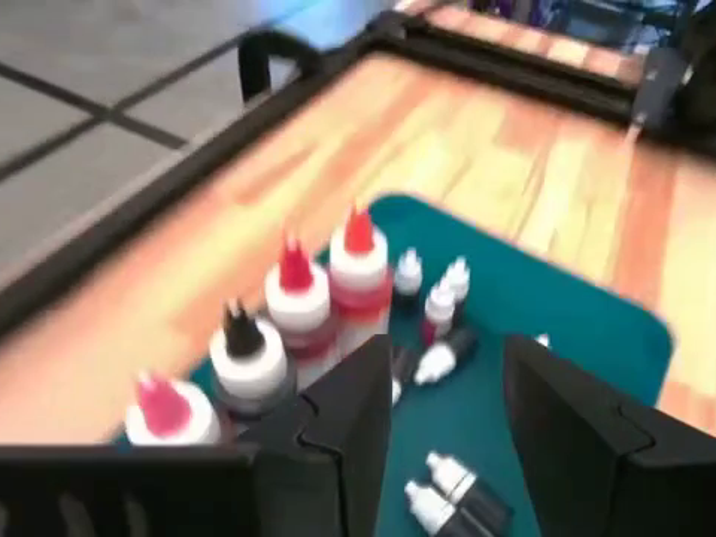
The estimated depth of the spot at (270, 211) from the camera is 39.1 centimeters.
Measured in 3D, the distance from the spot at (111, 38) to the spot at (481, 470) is 296.6 centimeters.
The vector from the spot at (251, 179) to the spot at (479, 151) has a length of 21.3 centimeters.
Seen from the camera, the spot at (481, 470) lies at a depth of 25.5 centimeters.
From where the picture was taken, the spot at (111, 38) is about 258.5 centimeters away.
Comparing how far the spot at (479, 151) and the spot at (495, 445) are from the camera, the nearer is the spot at (495, 445).
